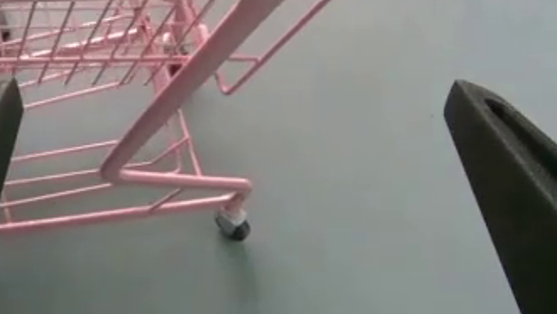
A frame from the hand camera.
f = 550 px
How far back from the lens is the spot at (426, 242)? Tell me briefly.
The depth of the spot at (426, 242) is 4.1 feet.
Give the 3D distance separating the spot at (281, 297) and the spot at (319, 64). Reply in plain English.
Straight-line distance, the spot at (281, 297) to the spot at (319, 64): 1.8 feet.
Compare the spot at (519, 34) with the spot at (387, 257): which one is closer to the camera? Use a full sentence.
The nearer to the camera, of the spot at (519, 34) and the spot at (387, 257), is the spot at (387, 257).
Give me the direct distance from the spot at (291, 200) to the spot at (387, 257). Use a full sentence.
Going straight from the spot at (291, 200) to the spot at (387, 257) covers 0.8 feet.
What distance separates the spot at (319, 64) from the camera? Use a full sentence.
The photo places the spot at (319, 64) at a depth of 4.3 feet.
